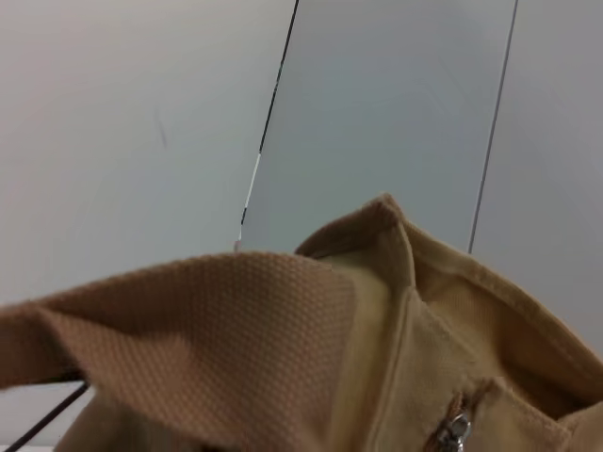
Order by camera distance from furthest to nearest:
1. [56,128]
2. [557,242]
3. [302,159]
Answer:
[302,159]
[56,128]
[557,242]

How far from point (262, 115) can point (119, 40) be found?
245 millimetres

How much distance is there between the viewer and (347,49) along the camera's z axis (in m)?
0.80

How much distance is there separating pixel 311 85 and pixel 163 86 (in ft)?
0.69

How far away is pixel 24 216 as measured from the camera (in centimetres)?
64.2

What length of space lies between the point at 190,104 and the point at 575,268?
524mm

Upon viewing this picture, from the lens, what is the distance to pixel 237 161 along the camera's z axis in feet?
2.80

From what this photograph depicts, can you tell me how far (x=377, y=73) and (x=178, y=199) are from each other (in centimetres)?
31.6

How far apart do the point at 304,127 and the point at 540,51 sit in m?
0.33

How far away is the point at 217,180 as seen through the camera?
32.67 inches

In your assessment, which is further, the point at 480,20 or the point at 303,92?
the point at 303,92

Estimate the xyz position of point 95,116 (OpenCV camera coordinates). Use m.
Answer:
(-0.255, -0.133, 0.690)

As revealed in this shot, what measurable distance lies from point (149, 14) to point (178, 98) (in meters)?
0.11

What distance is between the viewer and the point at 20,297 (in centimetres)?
65.2

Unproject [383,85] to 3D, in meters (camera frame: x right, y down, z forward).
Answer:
(0.097, -0.182, 0.731)

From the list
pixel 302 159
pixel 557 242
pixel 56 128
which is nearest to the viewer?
pixel 557 242

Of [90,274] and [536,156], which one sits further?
[90,274]

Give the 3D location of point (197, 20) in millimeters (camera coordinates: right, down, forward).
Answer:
(-150, -281, 779)

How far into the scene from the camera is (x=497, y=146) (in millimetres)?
605

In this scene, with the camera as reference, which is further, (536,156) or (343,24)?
(343,24)

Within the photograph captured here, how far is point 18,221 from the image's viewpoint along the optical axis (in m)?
0.64

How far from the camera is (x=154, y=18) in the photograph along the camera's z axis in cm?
73.2

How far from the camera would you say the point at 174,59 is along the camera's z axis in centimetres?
76.0
